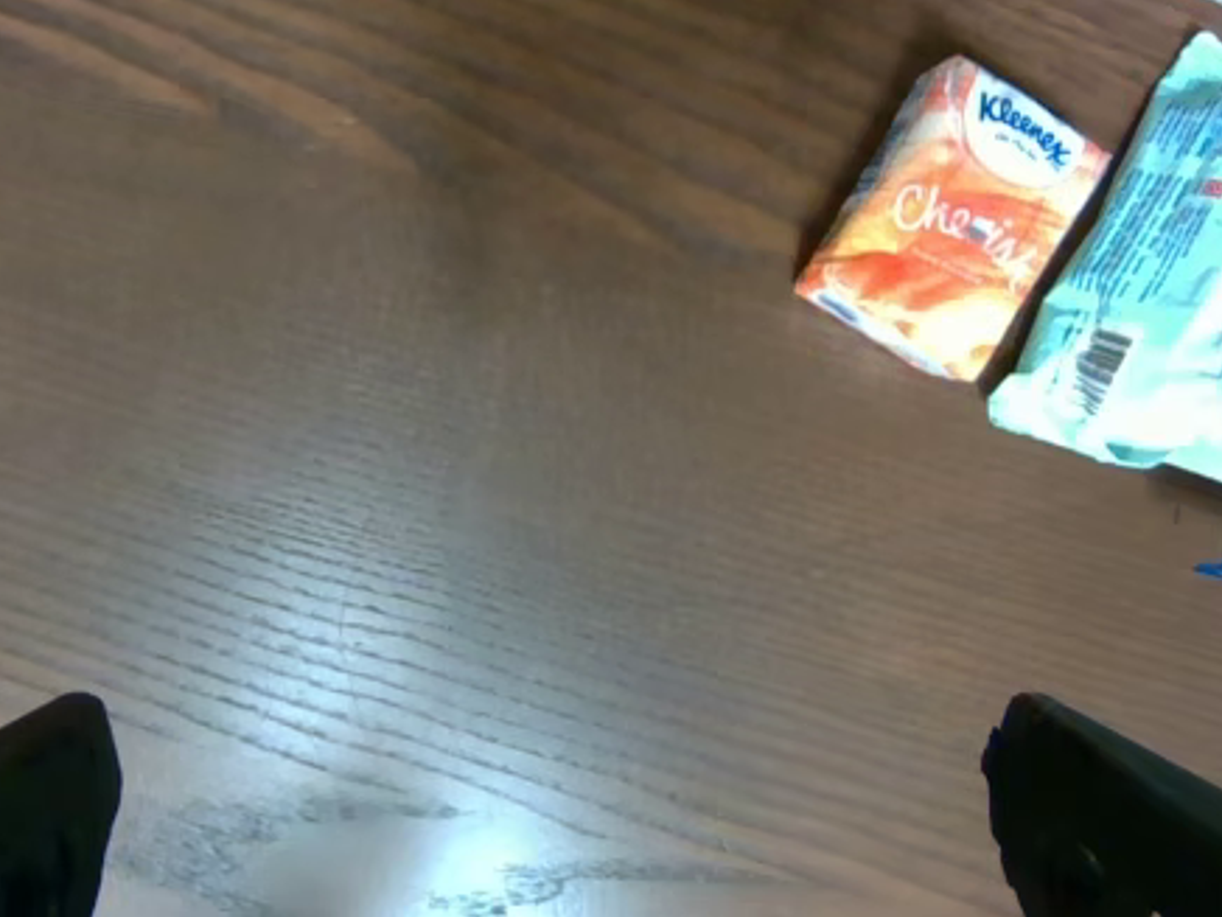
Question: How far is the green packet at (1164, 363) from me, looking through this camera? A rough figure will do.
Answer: approximately 241 mm

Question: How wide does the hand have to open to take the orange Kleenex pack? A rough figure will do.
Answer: approximately 53 mm

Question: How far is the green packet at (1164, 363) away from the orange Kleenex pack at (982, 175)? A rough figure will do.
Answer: approximately 70 mm

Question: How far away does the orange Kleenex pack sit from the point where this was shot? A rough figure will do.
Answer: approximately 239 mm

